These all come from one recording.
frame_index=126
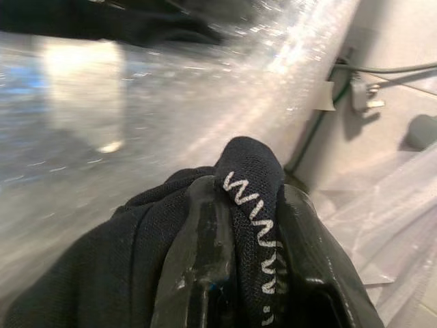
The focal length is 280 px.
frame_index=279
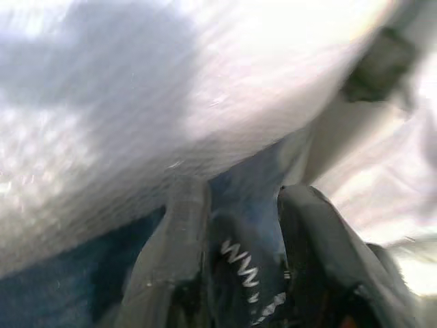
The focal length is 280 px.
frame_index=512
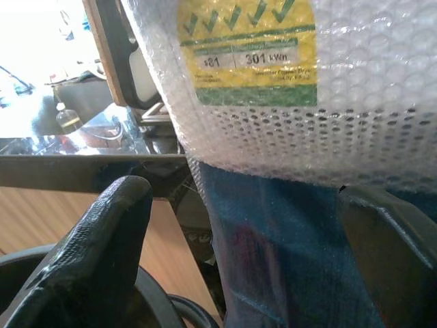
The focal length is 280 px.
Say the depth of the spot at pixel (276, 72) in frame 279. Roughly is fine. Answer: Around 0.17 metres.
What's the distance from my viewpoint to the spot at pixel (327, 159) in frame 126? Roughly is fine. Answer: Close to 0.44 metres.
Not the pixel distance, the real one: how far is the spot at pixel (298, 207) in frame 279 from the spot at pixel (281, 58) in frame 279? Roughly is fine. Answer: My estimate is 0.12 metres.
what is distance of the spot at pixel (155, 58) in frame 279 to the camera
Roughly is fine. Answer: 0.11 metres, roughly.
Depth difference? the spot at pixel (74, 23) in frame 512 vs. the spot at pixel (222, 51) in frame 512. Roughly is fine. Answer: It's 0.78 metres farther away.
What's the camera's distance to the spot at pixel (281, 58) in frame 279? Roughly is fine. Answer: Approximately 0.17 metres.
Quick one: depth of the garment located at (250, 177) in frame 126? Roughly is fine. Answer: 0.08 metres from the camera.
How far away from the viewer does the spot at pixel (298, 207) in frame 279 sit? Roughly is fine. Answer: Roughly 0.08 metres.
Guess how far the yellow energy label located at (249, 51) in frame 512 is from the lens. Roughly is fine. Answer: It's roughly 0.15 metres from the lens.
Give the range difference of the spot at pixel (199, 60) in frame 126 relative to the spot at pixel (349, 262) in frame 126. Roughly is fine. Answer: 0.09 metres farther.
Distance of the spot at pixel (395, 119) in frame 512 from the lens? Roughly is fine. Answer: 0.15 metres.
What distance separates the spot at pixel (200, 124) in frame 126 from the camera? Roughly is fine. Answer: 0.19 metres.
